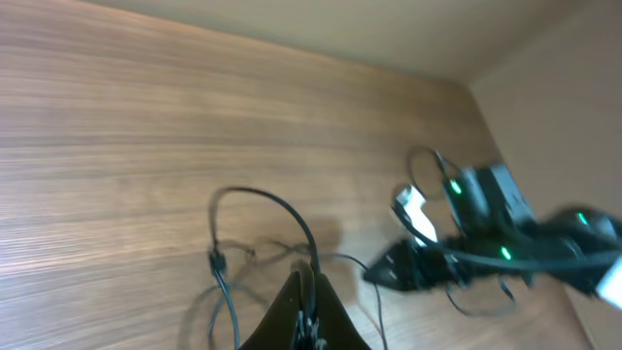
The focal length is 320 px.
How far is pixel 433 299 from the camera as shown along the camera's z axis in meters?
0.55

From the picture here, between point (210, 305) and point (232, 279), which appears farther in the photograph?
point (232, 279)

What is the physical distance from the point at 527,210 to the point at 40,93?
575 mm

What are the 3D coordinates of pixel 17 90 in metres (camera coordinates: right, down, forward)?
(-0.345, -0.100, 0.366)

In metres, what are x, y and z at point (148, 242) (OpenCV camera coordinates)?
(-0.193, 0.079, 0.369)

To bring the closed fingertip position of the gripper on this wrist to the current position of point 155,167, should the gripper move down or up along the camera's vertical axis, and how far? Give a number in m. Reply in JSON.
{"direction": "up", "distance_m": 0.044}

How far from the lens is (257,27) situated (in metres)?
0.59

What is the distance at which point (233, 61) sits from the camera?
54.7cm

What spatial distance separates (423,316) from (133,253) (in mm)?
452

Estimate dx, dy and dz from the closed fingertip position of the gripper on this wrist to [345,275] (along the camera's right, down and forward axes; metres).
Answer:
(0.053, 0.120, 0.390)

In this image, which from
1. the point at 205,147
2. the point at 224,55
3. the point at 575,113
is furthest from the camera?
the point at 575,113

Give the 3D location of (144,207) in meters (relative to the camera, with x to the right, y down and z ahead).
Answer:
(-0.204, 0.039, 0.383)

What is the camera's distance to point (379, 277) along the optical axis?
0.44 metres

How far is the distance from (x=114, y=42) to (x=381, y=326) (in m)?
0.58

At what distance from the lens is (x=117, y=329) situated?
32.3 cm

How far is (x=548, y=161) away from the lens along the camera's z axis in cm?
81.7

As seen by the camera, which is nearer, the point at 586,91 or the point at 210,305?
the point at 210,305

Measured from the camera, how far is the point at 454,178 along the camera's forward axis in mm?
365

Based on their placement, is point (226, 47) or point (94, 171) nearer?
point (94, 171)

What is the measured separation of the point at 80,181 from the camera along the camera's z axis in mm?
360

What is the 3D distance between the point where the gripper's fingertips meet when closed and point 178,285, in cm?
32.7

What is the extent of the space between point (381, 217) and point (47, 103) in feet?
1.68

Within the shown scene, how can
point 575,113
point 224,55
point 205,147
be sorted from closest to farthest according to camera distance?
1. point 205,147
2. point 224,55
3. point 575,113

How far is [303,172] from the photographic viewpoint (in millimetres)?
525

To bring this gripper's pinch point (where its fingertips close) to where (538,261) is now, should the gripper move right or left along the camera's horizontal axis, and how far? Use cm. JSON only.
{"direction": "right", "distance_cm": 21.1}

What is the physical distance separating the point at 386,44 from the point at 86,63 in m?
0.59

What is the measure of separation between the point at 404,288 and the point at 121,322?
1.056 ft
